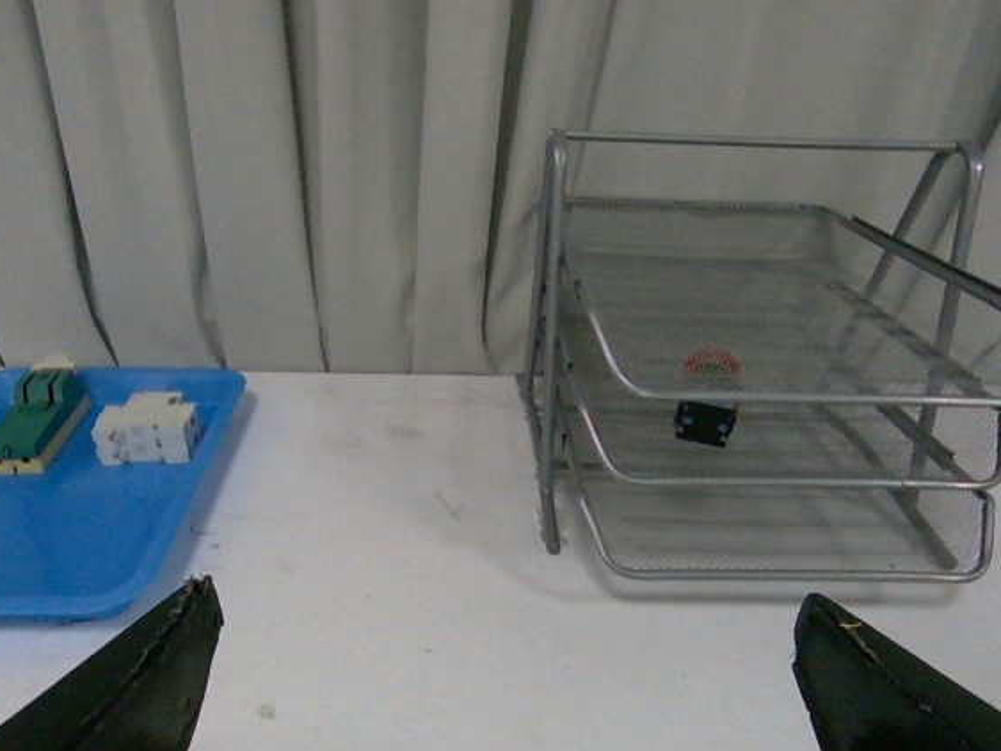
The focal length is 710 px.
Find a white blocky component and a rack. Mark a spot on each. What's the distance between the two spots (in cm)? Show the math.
White blocky component: pixel (157, 427), depth ≈ 59.0 cm
Rack: pixel (852, 427), depth ≈ 63.2 cm
Difference across the image ≈ 60.6 cm
Depth difference = 63.2 - 59.0 = 4.2 cm
Distance = √(difference across the image² + depth difference²) = √(60.6² + 4.2²) = 60.7 cm
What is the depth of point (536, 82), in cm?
57.3
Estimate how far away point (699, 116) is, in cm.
59.6
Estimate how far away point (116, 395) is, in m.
0.692
